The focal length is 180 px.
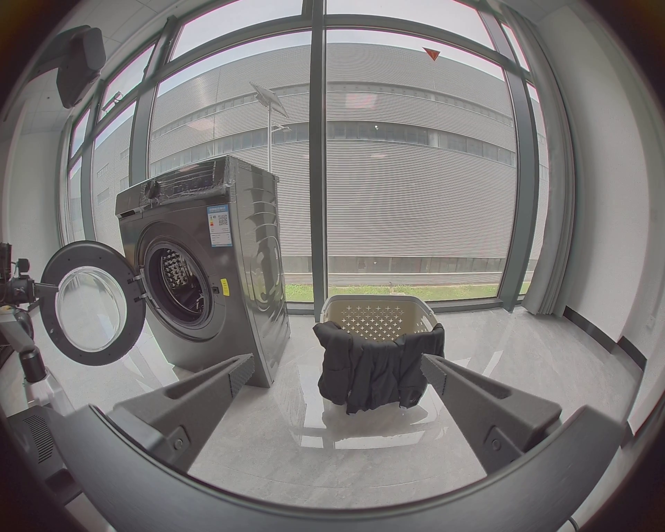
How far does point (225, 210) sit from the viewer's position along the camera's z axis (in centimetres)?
41.0

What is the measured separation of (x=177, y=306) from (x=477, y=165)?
1.833 meters

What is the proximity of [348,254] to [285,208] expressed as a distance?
1.546 ft

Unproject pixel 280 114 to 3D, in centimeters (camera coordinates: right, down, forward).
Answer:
(-31.2, -91.0, 85.6)

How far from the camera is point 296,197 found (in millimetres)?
1002

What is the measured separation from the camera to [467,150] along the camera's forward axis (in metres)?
0.864

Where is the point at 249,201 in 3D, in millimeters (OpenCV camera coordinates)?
(-256, -198, 506)

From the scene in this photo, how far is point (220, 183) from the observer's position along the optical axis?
379mm

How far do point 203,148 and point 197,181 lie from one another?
3.144ft

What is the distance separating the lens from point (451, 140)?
0.852 meters

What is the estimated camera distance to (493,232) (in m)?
1.033

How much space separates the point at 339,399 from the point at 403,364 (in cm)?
22.2

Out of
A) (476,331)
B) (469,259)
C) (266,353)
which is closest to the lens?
(266,353)

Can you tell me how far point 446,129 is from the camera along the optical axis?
82.9 centimetres

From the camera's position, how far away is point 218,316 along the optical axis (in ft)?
1.715

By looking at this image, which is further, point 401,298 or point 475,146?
point 475,146

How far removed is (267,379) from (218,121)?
1.523 m

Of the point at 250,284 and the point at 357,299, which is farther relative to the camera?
the point at 357,299

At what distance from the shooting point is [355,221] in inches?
41.41

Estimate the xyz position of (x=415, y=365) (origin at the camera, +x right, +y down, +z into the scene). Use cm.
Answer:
(24.3, 29.3, 46.0)

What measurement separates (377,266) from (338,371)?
0.792 meters

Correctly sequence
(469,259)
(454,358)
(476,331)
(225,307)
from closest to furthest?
(225,307)
(454,358)
(476,331)
(469,259)

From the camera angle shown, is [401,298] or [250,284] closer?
[250,284]
